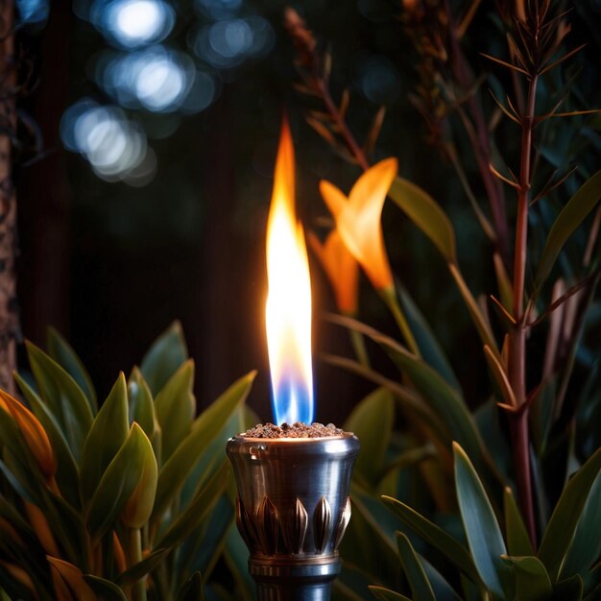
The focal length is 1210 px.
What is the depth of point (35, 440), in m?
1.018
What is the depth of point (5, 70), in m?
1.226
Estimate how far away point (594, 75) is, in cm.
135.7
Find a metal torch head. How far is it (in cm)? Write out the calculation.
Pixel: (294, 509)
Opposite edges: (292, 438), (292, 597)
Span in pixels = 597 - 438 = 159 px
Real span ~ 11.0 cm
Depth = focal length * real span / span in pixels = 1210 * 11.0 / 159 = 83.7 cm
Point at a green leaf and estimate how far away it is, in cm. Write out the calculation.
Pixel: (480, 527)
Opposite edges: (455, 443), (503, 598)
Span in pixels = sqrt((503 - 455)**2 + (598 - 443)**2) = 162 px
Real span ~ 13.5 cm
Depth = focal length * real span / span in pixels = 1210 * 13.5 / 162 = 100.8 cm
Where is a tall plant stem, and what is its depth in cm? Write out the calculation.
Pixel: (519, 324)
Opposite edges: (531, 540), (535, 75)
Span in pixels = sqrt((535 - 531)**2 + (540 - 75)**2) = 465 px
Real span ~ 39.6 cm
Depth = focal length * real span / span in pixels = 1210 * 39.6 / 465 = 103.0 cm
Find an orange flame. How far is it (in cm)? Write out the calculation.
Pixel: (288, 296)
Opposite edges: (285, 120), (291, 422)
Span in pixels = sqrt((291 - 285)**2 + (422 - 120)**2) = 302 px
Real span ~ 24.1 cm
Depth = focal length * real span / span in pixels = 1210 * 24.1 / 302 = 96.6 cm
